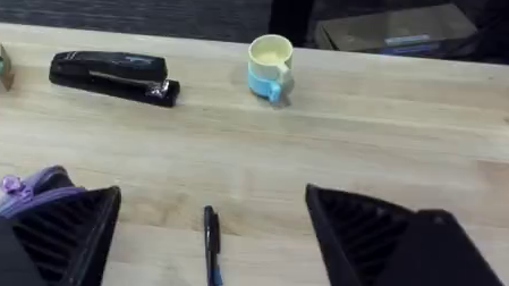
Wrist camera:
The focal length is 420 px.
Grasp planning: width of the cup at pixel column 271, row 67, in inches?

2.3 inches wide.

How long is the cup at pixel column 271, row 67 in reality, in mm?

About 85 millimetres.

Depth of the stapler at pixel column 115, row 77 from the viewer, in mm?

Roughly 558 millimetres.

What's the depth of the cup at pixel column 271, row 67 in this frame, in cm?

51.5 centimetres.

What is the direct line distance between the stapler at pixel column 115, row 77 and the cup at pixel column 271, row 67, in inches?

Straight line: 8.2 inches.

